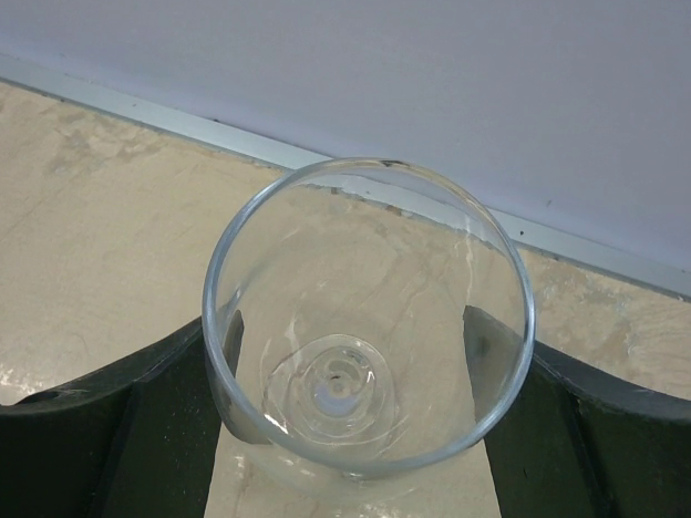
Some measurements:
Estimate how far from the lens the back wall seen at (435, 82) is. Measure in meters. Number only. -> 0.261
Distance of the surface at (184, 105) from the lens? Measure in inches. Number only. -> 13.3
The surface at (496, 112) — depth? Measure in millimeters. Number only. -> 266
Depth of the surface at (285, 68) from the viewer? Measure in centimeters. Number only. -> 28.7
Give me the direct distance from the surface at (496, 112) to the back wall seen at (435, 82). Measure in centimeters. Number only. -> 4.2
